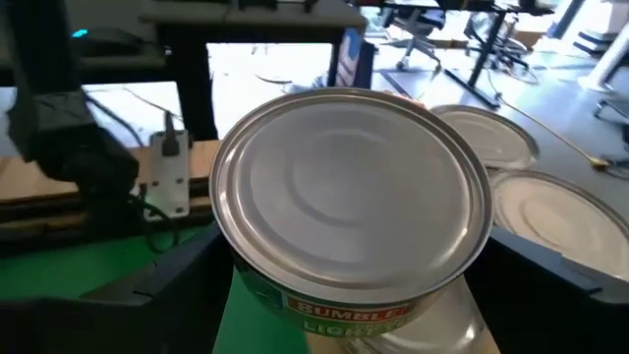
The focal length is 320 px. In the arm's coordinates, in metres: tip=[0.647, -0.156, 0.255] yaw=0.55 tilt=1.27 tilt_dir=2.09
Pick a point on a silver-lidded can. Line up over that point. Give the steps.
Silver-lidded can: pixel (349, 202)
Going straight down, the gripper lands at: (351, 231)
Error right in the image ≈ -0.004 m
Error up in the image ≈ -0.009 m, after correcting for the viewing angle (in raw pixels, the point is above the landing spot)
Image right, in the arm's axes = (cos(yaw), sin(yaw)) = (cos(0.55), sin(0.55)) = (0.853, 0.523)
Image up, in the arm's axes = (-sin(yaw), cos(yaw)) = (-0.523, 0.853)
Move = error right · image right + error up · image up = -0.004 · (0.853, 0.523) + (-0.009) · (-0.523, 0.853) = (0.001, -0.010) m
New position = tip + move = (0.647, -0.156) + (0.001, -0.010) = (0.648, -0.166) m
Distance to move = √(0.001² + (-0.010)²) = 0.010 m
Lined up before moving (within 0.02 m)? 0.010 < 0.02, so yes
